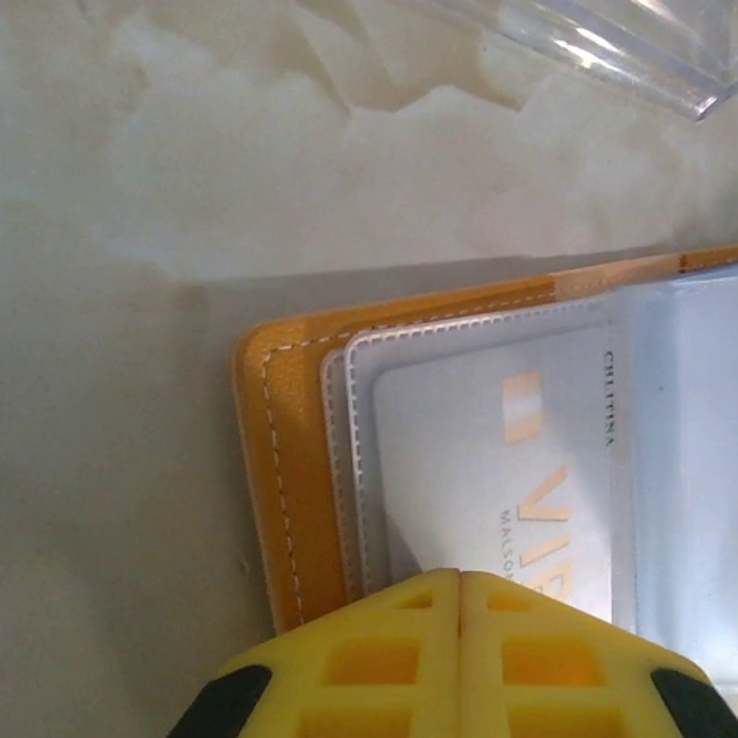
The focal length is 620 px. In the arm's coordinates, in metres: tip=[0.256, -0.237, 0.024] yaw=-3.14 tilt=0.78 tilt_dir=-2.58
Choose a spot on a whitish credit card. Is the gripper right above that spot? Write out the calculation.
Whitish credit card: at (481, 453)
Going straight down, the gripper lands at: (416, 580)
Offset right in the picture: about 0.006 m
Offset up in the picture: about 0.022 m
Picture right, in the arm's axes = (cos(yaw), sin(yaw)) = (cos(-3.14), sin(-3.14)) = (-1.000, -0.002)
Picture up, in the arm's axes = (-sin(yaw), cos(yaw)) = (0.002, -1.000)
Move = offset right * picture right + offset up * picture up = 0.006 * (-1.000, -0.002) + 0.022 * (0.002, -1.000) = (-0.006, -0.022) m
New position = tip + move = (0.256, -0.237) + (-0.006, -0.022) = (0.250, -0.259) m
Length of the move = sqrt((-0.006)^2 + (-0.022)^2) = 0.023 m
Lined up (within 0.02 m)? 0.023 >= 0.02, so no
